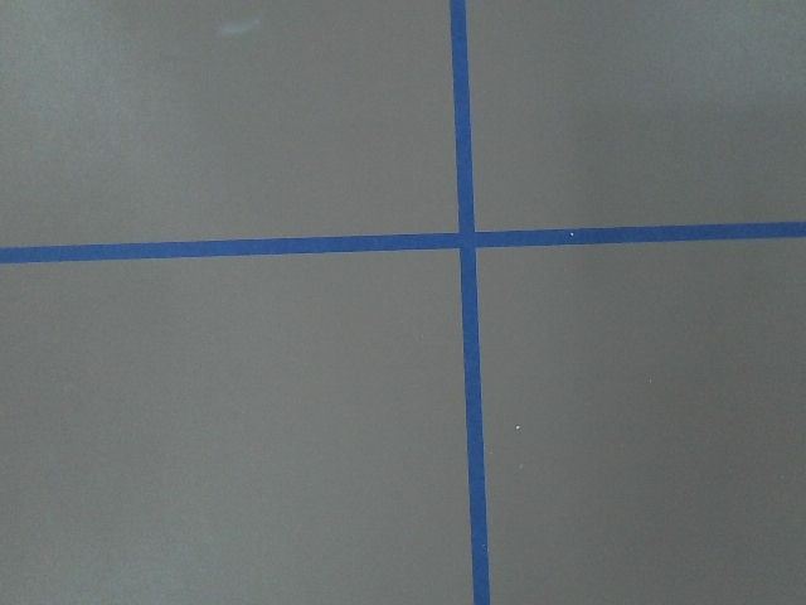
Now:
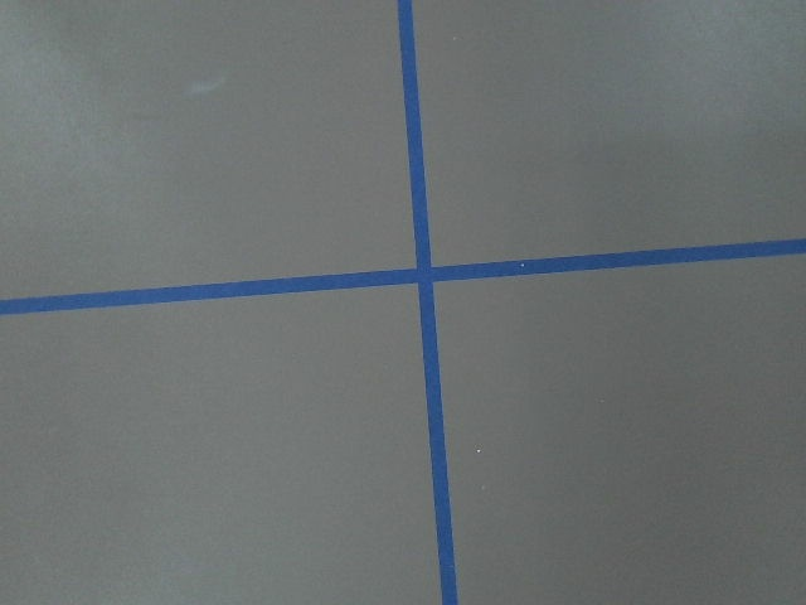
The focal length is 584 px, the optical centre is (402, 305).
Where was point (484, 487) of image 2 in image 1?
[521, 466]
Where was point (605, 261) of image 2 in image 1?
[661, 233]
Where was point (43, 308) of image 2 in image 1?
[60, 258]
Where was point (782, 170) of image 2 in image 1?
out of view
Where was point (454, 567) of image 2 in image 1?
[485, 549]
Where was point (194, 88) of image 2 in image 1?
[227, 29]
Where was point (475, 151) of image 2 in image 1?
[527, 109]
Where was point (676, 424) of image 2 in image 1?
[728, 409]
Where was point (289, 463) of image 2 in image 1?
[315, 433]
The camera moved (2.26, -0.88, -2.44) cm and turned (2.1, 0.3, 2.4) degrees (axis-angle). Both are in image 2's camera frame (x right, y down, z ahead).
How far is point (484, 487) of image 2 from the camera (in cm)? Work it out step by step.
Match in image 1: (521, 466)
Lens distortion: small
Without the rotation = (521, 466) rotated by (-2.1, -0.3, -2.4) degrees = (526, 484)
Parallax in x = 526 - 484 = 42 px
Pixels from centre = 526 - 402 = 124 px
Depth = (focal length * move right - pixels from centre * move ahead) / parallax = (584 * 2.26 - 124 * (-2.44)) / 42 = (1319.84 - (-302.56)) / 42 = 1622.4 / 42 = 38.6 cm
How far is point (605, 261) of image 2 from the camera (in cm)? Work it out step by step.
Match in image 1: (661, 233)
Lens distortion: small
Without the rotation = (661, 233) rotated by (-2.1, -0.3, -2.4) degrees = (654, 244)
Parallax in x = 654 - 605 = 49 px
Pixels from centre = 654 - 402 = 252 px
Depth = (focal length * move right - pixels from centre * move ahead) / parallax = (584 * 2.26 - 252 * (-2.44)) / 49 = (1319.84 - (-614.88)) / 49 = 1934.72 / 49 = 39.5 cm
